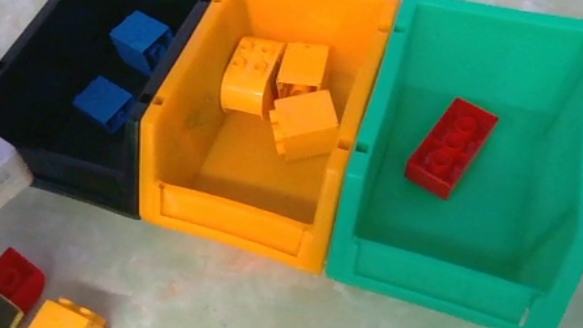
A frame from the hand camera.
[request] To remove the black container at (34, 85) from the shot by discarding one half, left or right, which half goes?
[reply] left
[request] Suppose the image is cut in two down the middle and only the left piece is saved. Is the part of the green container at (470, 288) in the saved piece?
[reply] no
